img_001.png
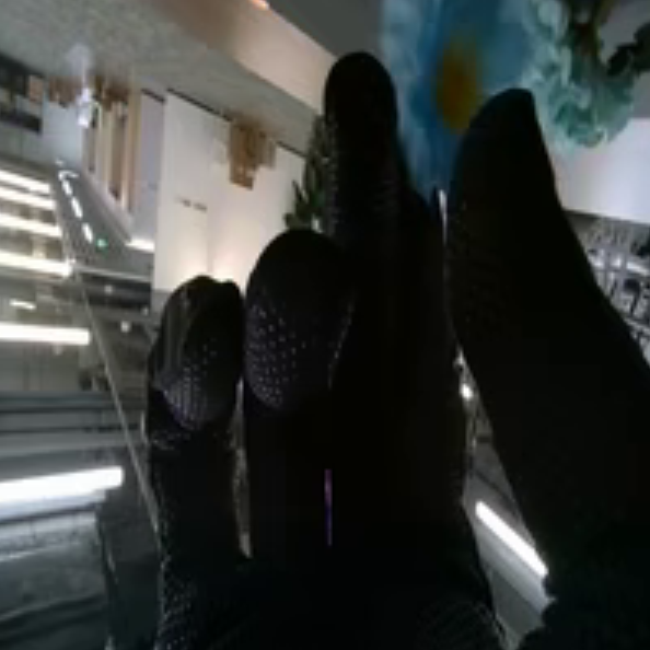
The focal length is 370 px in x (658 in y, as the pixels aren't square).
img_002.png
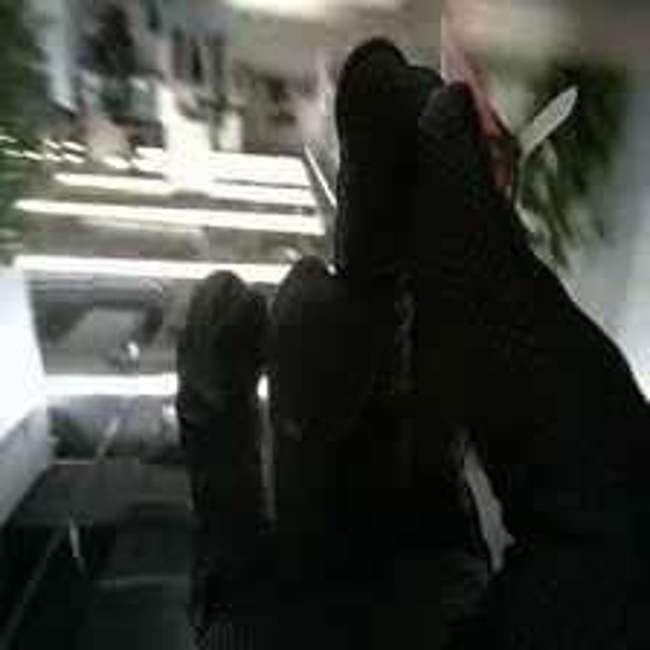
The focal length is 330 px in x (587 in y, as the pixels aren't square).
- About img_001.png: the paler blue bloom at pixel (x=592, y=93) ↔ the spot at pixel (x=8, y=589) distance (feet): 12
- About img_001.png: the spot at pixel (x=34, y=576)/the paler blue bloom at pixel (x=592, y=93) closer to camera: paler blue bloom at pixel (x=592, y=93)
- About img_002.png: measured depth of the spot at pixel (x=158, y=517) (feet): 10
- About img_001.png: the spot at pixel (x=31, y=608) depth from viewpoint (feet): 9
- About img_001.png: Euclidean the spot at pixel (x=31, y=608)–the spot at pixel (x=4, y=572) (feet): 1
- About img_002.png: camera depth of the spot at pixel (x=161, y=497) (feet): 10
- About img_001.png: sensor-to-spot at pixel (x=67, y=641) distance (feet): 8
